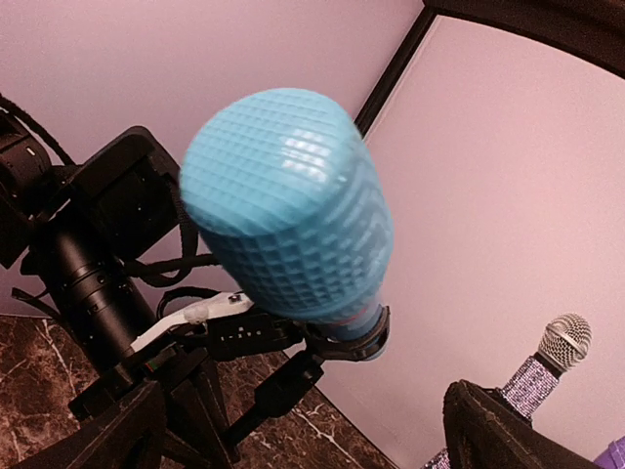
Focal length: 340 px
(1) If I poke the purple microphone seen at (567, 336) on its right side, will it slide toward the centre of the photo?
A: yes
B: no
Solution: A
(2) After the blue microphone seen at (280, 190) and the purple microphone seen at (567, 336) trade places, the blue microphone seen at (280, 190) ends up on which side of where it started in the image, left or right?
A: right
B: left
Solution: A
(3) If a function returns true when its first argument is nearer the camera, does `check(the purple microphone seen at (567, 336), the blue microphone seen at (280, 190))` return true?
A: no
B: yes
Solution: A
